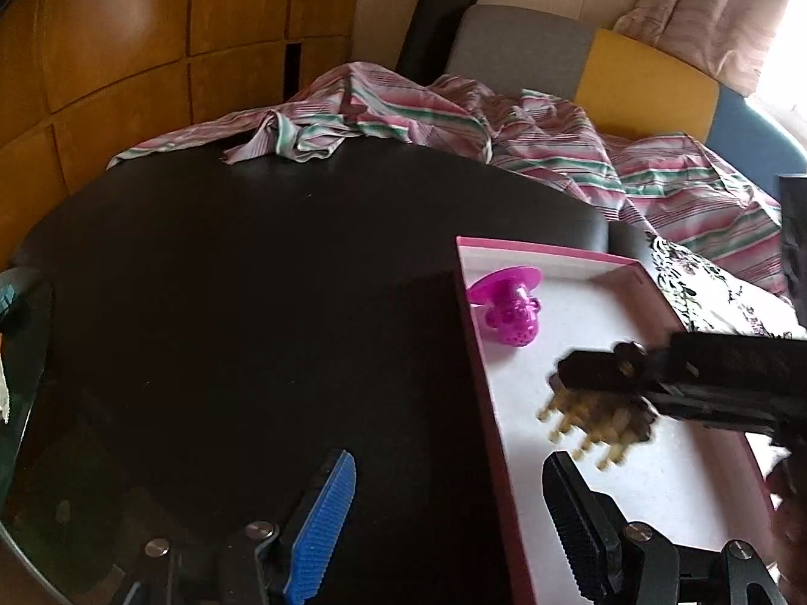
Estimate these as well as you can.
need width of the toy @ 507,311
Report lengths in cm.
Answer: 5.1 centimeters
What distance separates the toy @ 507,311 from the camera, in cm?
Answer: 24.8 centimeters
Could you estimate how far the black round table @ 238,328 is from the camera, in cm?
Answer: 24.4 centimeters
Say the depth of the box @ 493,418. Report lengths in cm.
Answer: 19.3 centimeters
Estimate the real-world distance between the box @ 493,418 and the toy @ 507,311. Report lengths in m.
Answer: 0.086 meters
